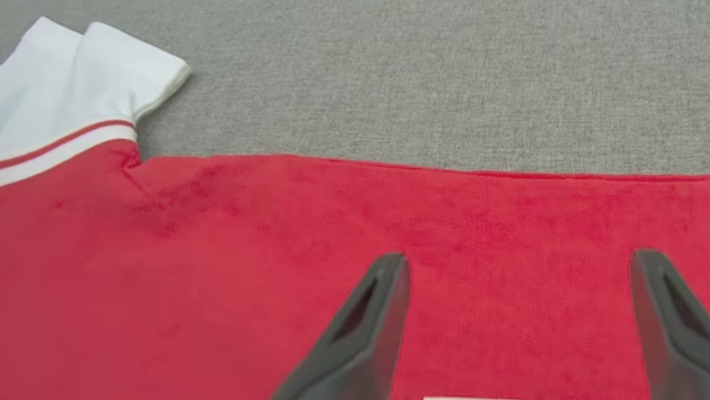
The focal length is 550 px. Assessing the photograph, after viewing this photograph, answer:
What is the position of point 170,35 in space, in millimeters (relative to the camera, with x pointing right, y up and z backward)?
(-96, 89, -335)

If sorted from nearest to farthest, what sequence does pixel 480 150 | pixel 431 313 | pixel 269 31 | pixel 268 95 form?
pixel 431 313, pixel 480 150, pixel 268 95, pixel 269 31

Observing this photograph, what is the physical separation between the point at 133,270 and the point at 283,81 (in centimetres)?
10.6

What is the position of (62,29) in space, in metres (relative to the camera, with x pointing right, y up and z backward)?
(-0.160, 0.095, -0.360)

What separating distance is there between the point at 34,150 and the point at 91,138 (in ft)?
0.127

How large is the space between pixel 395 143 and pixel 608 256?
0.328 ft

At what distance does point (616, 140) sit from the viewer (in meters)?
0.200

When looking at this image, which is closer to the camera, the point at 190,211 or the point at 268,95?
the point at 190,211

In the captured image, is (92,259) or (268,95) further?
(268,95)

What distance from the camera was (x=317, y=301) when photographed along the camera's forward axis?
204 mm

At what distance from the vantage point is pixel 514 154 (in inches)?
8.34

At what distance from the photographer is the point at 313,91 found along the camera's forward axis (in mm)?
270

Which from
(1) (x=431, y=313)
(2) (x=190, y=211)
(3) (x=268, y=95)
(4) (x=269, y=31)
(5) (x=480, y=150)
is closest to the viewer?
(1) (x=431, y=313)

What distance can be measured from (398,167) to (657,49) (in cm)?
12.4

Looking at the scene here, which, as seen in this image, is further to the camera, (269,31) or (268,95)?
(269,31)

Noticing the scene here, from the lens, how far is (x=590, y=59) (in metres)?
0.227

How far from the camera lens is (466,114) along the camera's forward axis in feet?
0.757

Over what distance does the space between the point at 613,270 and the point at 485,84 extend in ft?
0.341

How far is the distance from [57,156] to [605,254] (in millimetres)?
242

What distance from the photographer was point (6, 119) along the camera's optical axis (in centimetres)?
33.2

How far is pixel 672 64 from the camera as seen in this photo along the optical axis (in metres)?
0.212

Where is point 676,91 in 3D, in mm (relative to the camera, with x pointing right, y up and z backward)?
(129, 45, -204)

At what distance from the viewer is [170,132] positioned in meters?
0.284
